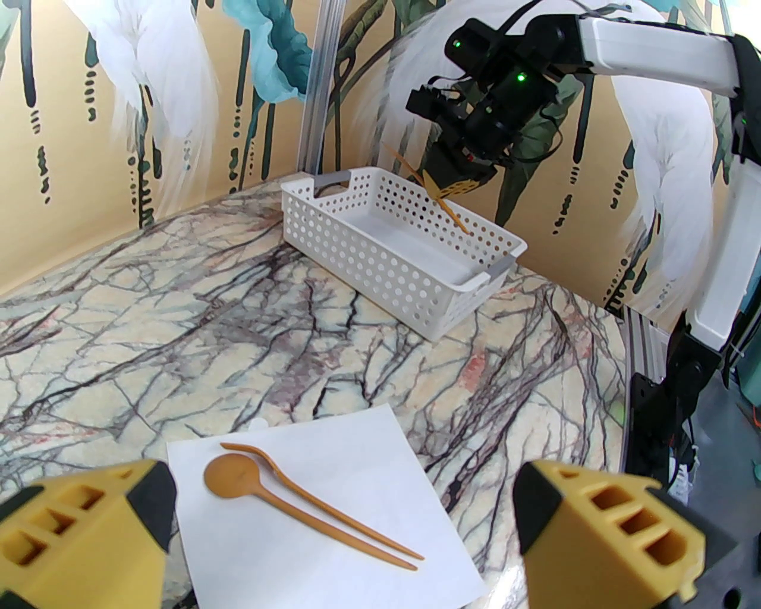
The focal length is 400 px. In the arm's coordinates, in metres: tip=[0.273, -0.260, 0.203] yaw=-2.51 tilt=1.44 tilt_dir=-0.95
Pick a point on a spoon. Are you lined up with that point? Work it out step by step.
Spoon: pixel (232, 474)
Where the gripper would land if lowered straight down: (298, 599)
Error right in the picture ≈ -0.051 m
Error up in the picture ≈ 0.094 m
Picture right, in the arm's axes = (cos(yaw), sin(yaw)) = (cos(-2.51), sin(-2.51)) = (-0.807, -0.590)
Picture up, in the arm's axes = (-sin(yaw), cos(yaw)) = (0.590, -0.807)
Move = error right × picture right + error up × picture up = -0.051 × (-0.807, -0.590) + 0.094 × (0.590, -0.807) = (0.097, -0.046) m
New position = tip + move = (0.273, -0.260) + (0.097, -0.046) = (0.370, -0.306) m
Distance to move = √(0.097² + (-0.046)²) = 0.107 m
Lined up (within 0.02 m)? 0.107 ≥ 0.02, so no
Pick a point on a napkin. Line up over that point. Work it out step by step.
Napkin: pixel (332, 583)
Where the gripper would land if lowered straight down: (298, 599)
Error right in the picture ≈ 0.023 m
Error up in the picture ≈ 0.014 m
Picture right, in the arm's axes = (cos(yaw), sin(yaw)) = (cos(-2.51), sin(-2.51)) = (-0.807, -0.590)
Picture up, in the arm's axes = (-sin(yaw), cos(yaw)) = (0.590, -0.807)
Move = error right × picture right + error up × picture up = 0.023 × (-0.807, -0.590) + 0.014 × (0.590, -0.807) = (-0.010, -0.025) m
New position = tip + move = (0.273, -0.260) + (-0.010, -0.025) = (0.263, -0.285) m
Distance to move = √((-0.010)² + (-0.025)²) = 0.027 m
Lined up before moving (within 0.02 m)? 0.027 ≥ 0.02, so no
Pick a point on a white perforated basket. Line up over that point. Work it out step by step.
White perforated basket: pixel (381, 256)
Where the gripper would land if lowered straight down: (298, 599)
Error right in the picture ≈ 0.074 m
Error up in the picture ≈ 0.330 m
Picture right, in the arm's axes = (cos(yaw), sin(yaw)) = (cos(-2.51), sin(-2.51)) = (-0.807, -0.590)
Picture up, in the arm's axes = (-sin(yaw), cos(yaw)) = (0.590, -0.807)
Move = error right × picture right + error up × picture up = 0.074 × (-0.807, -0.590) + 0.330 × (0.590, -0.807) = (0.135, -0.310) m
New position = tip + move = (0.273, -0.260) + (0.135, -0.310) = (0.408, -0.570) m
Distance to move = √(0.135² + (-0.310)²) = 0.338 m
Lined up before moving (within 0.02 m)? 0.338 ≥ 0.02, so no
